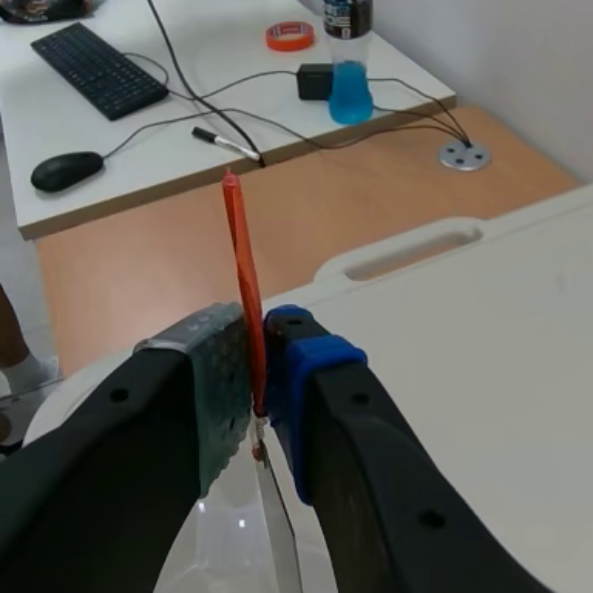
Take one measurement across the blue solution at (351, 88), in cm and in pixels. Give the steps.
Actual span ≈ 8.8 cm
Endpoints: (351, 62), (351, 124)
Apparent span = 124 - 62 = 62 px
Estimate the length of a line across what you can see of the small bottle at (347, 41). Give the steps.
Actual span ≈ 5.7 cm
Endpoints: (329, 41), (369, 41)
Apparent span = 369 - 329 = 40 px
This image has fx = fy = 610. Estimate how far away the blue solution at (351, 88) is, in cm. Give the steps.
Distance from the camera = focal length * actual span / apparent span = 610 * 8.8 / 62 = 86.6 cm
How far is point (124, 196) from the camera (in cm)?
84.3
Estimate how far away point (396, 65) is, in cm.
103.0
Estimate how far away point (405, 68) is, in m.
1.02
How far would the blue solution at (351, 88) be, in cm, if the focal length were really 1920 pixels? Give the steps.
Distance from the camera = focal length * actual span / apparent span = 1920 * 8.8 / 62 = 272.5 cm
